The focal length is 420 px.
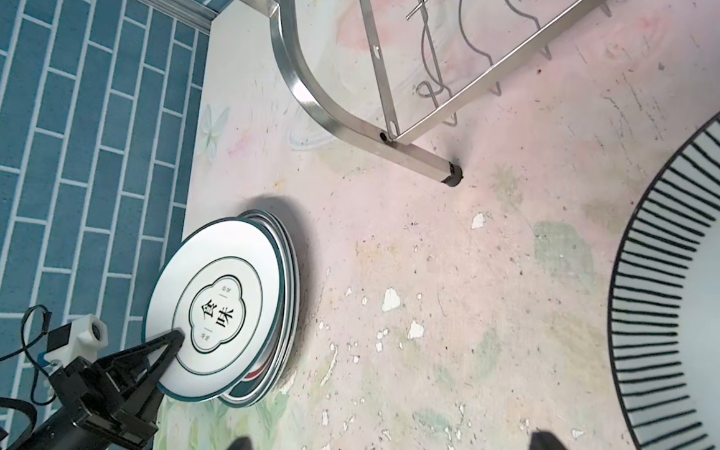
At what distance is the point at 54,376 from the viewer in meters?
0.387

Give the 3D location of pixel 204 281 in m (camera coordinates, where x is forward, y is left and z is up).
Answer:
(0.516, 0.185, -0.062)

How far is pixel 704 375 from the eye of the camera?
0.175m

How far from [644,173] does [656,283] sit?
7.6 centimetres

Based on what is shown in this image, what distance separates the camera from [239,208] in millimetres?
581

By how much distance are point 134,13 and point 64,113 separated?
0.205 metres

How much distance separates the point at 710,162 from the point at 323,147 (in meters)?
0.353

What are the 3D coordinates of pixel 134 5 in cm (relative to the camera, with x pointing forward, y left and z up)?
(73.4, 38.8, 35.4)

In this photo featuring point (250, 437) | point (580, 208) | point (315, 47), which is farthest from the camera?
point (315, 47)

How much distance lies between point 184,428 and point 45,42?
57.1cm

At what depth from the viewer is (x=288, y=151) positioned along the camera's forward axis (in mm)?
515

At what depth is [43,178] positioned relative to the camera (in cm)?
64.0

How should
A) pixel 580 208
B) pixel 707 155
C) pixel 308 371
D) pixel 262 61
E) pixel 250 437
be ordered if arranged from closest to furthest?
pixel 707 155
pixel 580 208
pixel 308 371
pixel 250 437
pixel 262 61

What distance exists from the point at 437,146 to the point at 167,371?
14.28 inches

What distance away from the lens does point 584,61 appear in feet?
0.862

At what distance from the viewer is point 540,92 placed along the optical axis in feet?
0.927

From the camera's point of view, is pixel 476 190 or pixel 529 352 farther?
pixel 476 190

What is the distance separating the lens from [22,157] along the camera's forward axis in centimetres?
62.6

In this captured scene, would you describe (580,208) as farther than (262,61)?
No

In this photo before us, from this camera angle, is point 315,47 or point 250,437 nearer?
point 250,437

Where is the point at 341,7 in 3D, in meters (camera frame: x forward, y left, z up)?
(0.480, 0.019, 0.236)

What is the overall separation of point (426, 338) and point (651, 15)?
24.8cm

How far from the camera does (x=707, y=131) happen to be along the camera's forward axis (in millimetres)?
163
